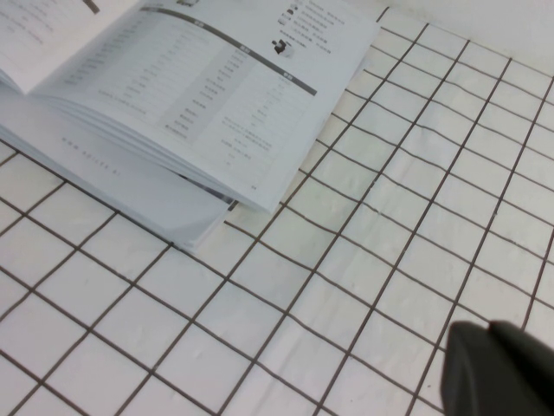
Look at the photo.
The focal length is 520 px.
The camera is separated from the spot at pixel (82, 300) by 34.3 cm.
The depth of the spot at pixel (519, 345) is 10.2 cm.
The range from the camera to the spot at pixel (475, 315) is 37.5 cm.
The distance from the camera to the spot at pixel (363, 326) is 35.9 cm.
